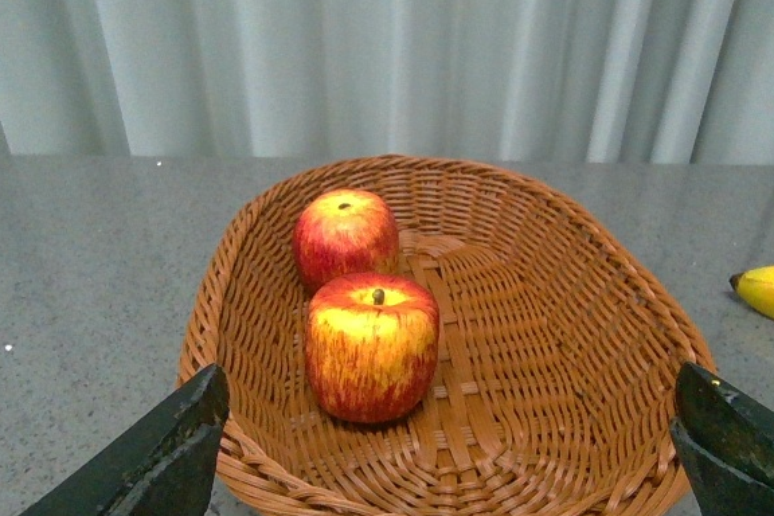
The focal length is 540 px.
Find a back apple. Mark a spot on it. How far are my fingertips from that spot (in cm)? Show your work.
Where the fingertips would meet: at (441, 371), depth ≈ 10.2 cm
Back apple: at (346, 234), depth ≈ 33.1 cm
Ahead = object depth - fingertip depth = 33.1 - 10.2 = 22.9 cm
Right of the fingertips ≈ -3.9 cm
Down from the fingertips ≈ -3.6 cm
Distance = √(ahead² + right² + down²) = √(22.9² + (-3.9)² + (-3.6)²) = 23.5 cm
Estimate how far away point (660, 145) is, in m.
0.661
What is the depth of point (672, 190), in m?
0.591
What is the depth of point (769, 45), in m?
0.592
